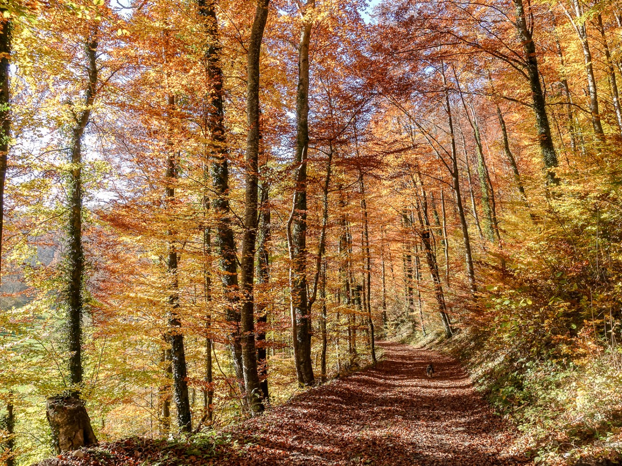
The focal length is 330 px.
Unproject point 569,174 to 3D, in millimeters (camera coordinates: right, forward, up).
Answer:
(5199, 6494, 1167)

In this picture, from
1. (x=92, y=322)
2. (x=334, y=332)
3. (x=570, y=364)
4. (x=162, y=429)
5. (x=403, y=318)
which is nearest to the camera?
(x=570, y=364)

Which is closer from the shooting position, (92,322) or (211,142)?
(211,142)

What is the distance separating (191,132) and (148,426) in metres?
19.2

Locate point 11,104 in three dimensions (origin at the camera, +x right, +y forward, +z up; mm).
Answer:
(-7548, 8564, 3256)

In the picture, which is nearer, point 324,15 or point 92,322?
point 324,15

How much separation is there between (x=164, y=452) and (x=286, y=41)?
1212 cm

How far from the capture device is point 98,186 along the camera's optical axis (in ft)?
38.9

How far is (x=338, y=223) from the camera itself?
13527mm

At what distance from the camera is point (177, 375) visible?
1099 centimetres

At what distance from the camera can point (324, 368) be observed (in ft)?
44.2

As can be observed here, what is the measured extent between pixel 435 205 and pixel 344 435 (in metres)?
25.7

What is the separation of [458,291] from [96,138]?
1981 centimetres

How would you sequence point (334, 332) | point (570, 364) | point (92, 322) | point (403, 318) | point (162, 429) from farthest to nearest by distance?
1. point (403, 318)
2. point (334, 332)
3. point (92, 322)
4. point (162, 429)
5. point (570, 364)

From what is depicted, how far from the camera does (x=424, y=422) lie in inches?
284

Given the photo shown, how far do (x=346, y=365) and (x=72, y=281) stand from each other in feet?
40.7

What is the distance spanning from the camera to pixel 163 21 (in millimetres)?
10013

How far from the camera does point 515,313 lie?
7.31 metres

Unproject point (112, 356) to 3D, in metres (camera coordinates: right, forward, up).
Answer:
(-8.07, 13.70, -5.05)

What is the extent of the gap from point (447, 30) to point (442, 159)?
6424mm

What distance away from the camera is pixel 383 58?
10.5 m

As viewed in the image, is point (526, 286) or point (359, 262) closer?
point (526, 286)

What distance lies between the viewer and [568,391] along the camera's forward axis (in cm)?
530
